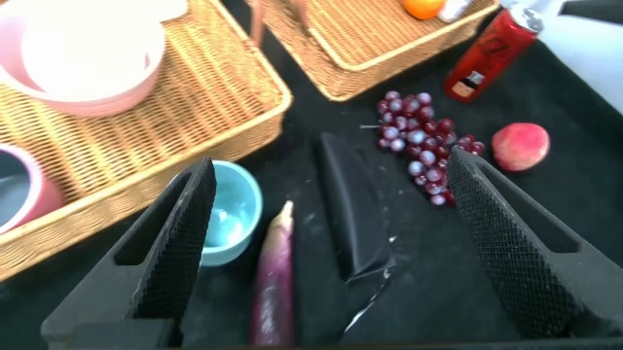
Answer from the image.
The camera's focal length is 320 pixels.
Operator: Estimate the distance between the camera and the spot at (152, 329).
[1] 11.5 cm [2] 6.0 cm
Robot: [2]
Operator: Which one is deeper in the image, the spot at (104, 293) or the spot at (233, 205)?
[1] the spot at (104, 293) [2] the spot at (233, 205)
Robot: [2]
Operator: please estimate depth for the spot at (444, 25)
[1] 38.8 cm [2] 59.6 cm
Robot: [2]
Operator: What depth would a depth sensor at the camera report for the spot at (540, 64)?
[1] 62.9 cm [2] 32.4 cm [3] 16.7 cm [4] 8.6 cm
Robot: [1]
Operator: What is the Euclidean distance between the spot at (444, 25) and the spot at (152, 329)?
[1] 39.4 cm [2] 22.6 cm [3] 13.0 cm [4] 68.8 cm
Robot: [4]
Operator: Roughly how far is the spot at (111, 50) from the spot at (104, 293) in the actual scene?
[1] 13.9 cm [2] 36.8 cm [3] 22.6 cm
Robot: [2]
